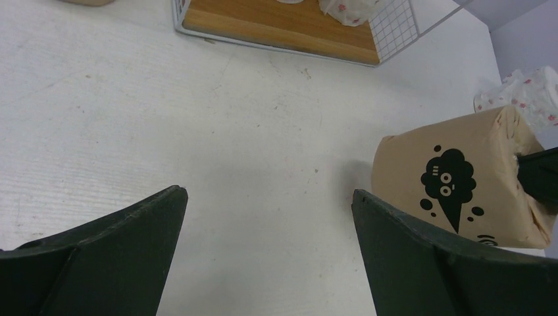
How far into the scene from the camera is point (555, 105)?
478mm

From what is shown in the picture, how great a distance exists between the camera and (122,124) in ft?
0.793

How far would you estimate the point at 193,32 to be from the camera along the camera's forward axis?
0.954ft

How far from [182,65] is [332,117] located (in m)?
0.191

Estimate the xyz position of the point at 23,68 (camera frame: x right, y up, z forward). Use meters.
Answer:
(-0.196, 0.072, 0.217)

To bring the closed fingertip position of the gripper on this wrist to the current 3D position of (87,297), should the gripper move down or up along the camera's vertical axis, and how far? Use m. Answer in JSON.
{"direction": "down", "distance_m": 0.019}

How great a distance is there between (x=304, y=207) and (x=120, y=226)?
0.239 meters

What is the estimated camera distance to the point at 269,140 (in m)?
0.312

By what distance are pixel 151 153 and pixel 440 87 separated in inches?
20.46

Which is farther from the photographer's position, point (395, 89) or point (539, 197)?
point (395, 89)

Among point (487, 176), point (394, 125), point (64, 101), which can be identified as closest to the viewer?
point (487, 176)

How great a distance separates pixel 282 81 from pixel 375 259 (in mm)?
268

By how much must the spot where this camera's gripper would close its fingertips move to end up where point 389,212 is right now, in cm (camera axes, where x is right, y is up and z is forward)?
(4.6, -0.2, -4.4)

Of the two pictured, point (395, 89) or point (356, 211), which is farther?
point (395, 89)

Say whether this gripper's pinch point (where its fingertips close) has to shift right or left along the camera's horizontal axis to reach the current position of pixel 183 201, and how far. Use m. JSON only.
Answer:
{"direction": "left", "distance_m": 0.044}

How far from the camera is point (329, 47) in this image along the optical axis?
381 millimetres

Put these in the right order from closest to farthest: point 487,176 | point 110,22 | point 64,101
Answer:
point 487,176, point 64,101, point 110,22

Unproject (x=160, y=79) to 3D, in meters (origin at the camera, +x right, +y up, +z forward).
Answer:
(-0.111, 0.078, 0.268)

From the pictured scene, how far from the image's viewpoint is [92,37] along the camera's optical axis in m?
0.247

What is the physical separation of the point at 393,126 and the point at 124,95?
1.178 feet

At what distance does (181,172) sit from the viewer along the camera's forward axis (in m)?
0.257

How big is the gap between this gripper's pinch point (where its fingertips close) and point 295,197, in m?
0.164

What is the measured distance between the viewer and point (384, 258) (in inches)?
4.08

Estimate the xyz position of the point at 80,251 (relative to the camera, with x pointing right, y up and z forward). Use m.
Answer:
(-0.050, -0.023, 0.071)

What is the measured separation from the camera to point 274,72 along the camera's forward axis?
1.115ft

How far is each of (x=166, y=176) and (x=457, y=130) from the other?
0.245 meters

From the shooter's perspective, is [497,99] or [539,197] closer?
[539,197]
